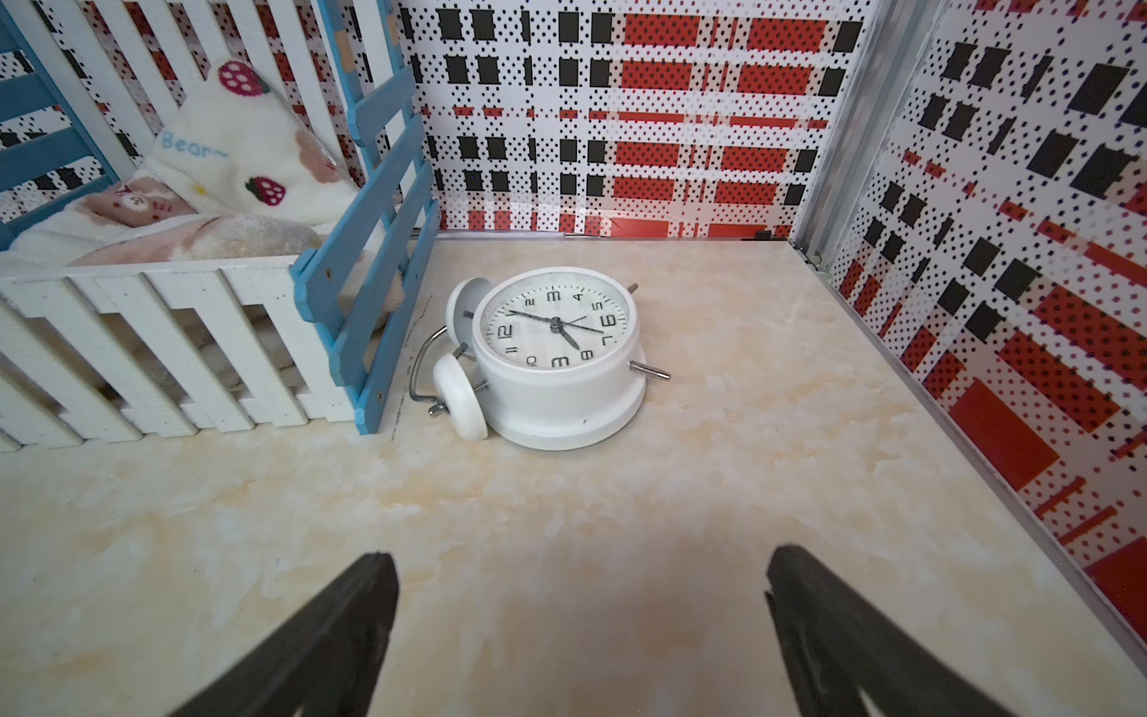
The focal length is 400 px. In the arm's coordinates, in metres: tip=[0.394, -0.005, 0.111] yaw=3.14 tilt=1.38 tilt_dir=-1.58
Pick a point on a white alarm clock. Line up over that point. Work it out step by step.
White alarm clock: at (558, 354)
Going straight down, the gripper lands at: (573, 708)
Offset right in the picture ~ -0.011 m
Offset up in the picture ~ 0.137 m
Picture right, in the arm's axes = (cos(yaw), sin(yaw)) = (cos(3.14), sin(3.14)) = (-1.000, 0.002)
Picture up, in the arm's axes = (-sin(yaw), cos(yaw)) = (-0.002, -1.000)
Move = offset right * picture right + offset up * picture up = -0.011 * (-1.000, 0.002) + 0.137 * (-0.002, -1.000) = (0.011, -0.137) m
New position = tip + move = (0.394, -0.005) + (0.011, -0.137) = (0.405, -0.142) m
Length of the move = sqrt(0.011**2 + (-0.137)**2) = 0.137 m
Lined up already (within 0.02 m)? 0.137 >= 0.02, so no
